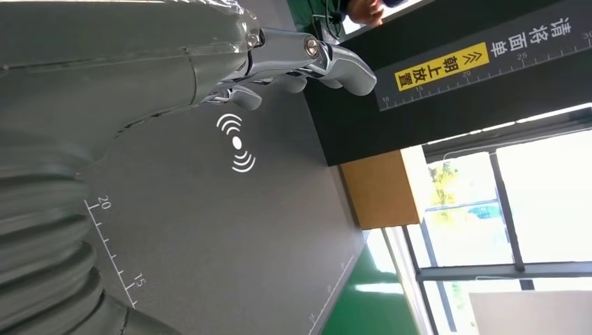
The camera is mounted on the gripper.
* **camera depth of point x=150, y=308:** 12.8 centimetres
